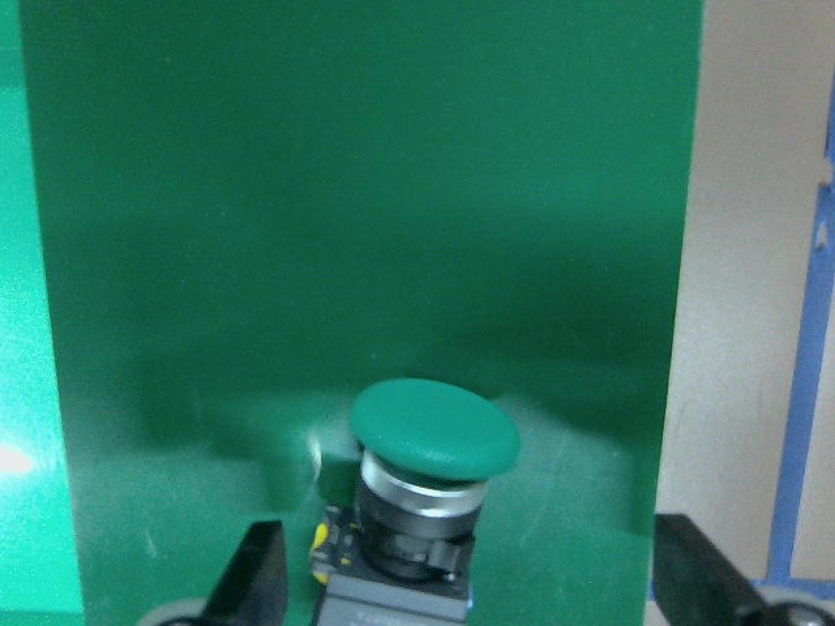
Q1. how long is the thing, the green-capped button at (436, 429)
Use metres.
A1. 0.041 metres

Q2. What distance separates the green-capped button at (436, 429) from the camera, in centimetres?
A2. 14.0 centimetres

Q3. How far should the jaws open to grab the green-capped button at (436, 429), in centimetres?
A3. 2.2 centimetres

